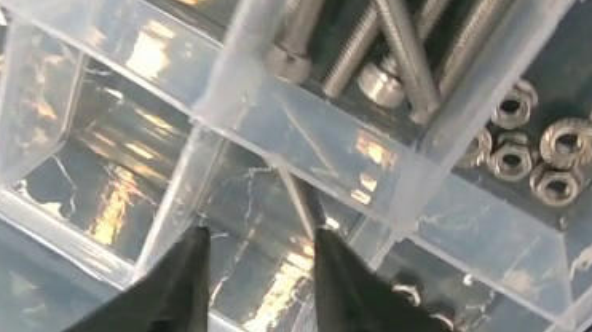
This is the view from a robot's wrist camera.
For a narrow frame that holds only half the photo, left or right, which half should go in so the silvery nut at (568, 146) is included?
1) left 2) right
2) right
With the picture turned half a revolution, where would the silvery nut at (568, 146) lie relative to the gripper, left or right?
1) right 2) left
2) left
